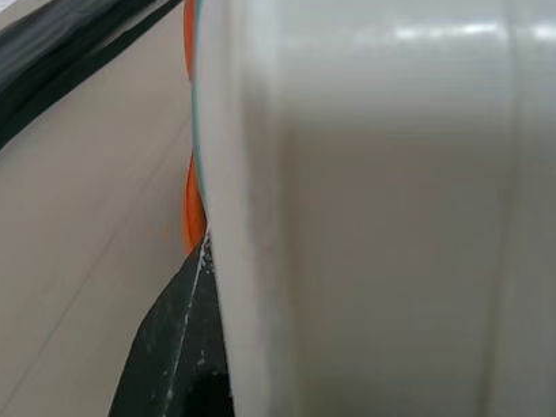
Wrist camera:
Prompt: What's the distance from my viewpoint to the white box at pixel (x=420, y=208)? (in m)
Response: 0.059

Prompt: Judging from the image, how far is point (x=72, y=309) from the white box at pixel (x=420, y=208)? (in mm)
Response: 303

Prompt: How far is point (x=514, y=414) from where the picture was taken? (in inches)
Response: 2.6

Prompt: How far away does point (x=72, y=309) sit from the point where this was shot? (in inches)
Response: 12.7

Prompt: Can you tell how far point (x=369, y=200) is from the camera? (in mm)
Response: 59

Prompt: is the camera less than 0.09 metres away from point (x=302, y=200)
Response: Yes

